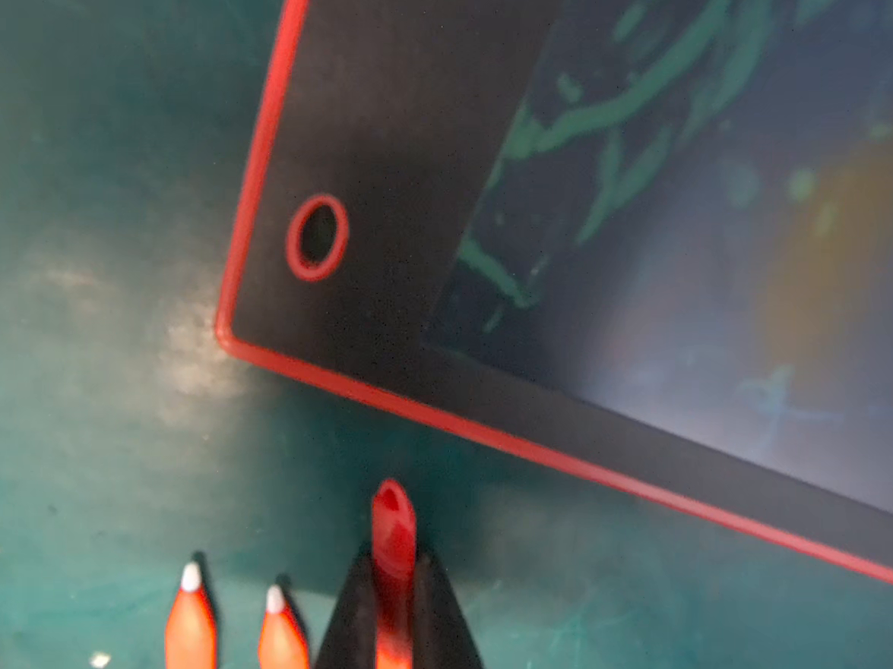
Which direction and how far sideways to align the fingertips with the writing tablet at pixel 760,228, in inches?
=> 2.1 inches right
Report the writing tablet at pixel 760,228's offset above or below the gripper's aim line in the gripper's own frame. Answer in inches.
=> 2.5 inches up
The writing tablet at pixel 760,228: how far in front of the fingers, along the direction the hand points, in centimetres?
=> 0.6 centimetres
